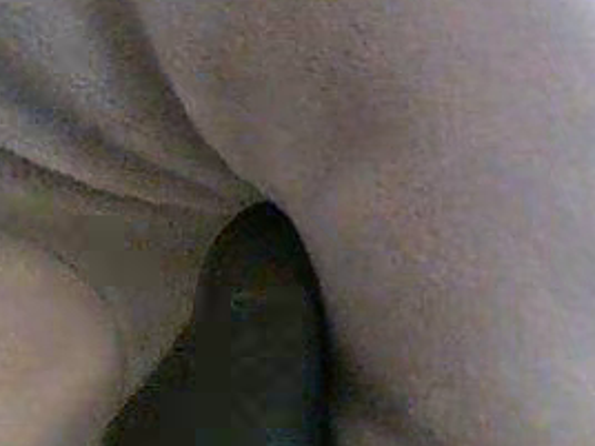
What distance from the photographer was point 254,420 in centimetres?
6.4

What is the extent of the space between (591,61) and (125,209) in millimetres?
53

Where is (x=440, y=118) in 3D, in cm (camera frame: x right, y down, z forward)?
(1.1, -0.8, 6.6)

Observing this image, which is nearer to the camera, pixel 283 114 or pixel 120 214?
pixel 283 114

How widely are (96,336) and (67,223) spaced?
0.54 inches

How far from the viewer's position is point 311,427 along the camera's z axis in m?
0.068

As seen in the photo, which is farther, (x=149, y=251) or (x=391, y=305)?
(x=149, y=251)

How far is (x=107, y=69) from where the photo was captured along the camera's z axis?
79 millimetres

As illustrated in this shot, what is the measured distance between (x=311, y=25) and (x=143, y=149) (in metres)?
0.025

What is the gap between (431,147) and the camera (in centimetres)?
6.6

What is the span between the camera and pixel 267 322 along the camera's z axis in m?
0.072

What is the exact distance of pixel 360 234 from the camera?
0.071 metres

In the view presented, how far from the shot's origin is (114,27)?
0.249 feet

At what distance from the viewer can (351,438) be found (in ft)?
0.243

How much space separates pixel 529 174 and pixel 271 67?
0.071ft

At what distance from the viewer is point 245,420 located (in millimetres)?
64

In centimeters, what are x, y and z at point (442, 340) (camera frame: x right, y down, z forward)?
(1.1, 0.9, 6.8)

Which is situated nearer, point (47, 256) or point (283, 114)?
point (283, 114)

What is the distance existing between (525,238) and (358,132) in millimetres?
15

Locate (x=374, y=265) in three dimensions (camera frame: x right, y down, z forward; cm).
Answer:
(0.6, 0.3, 7.1)
